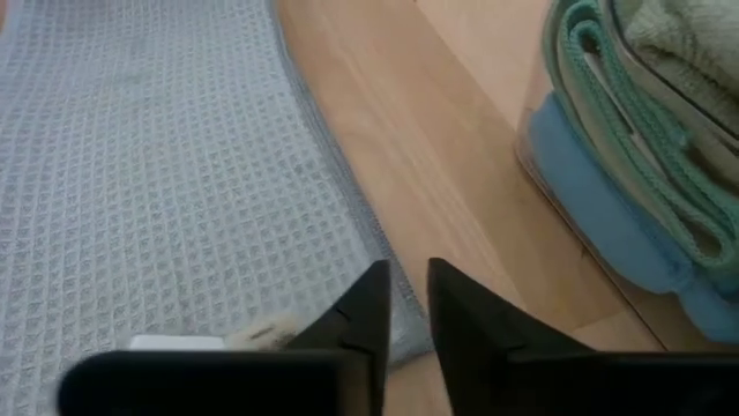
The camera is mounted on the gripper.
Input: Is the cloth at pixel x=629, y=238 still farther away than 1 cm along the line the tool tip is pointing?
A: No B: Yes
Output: B
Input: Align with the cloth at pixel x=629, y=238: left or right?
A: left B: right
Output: B
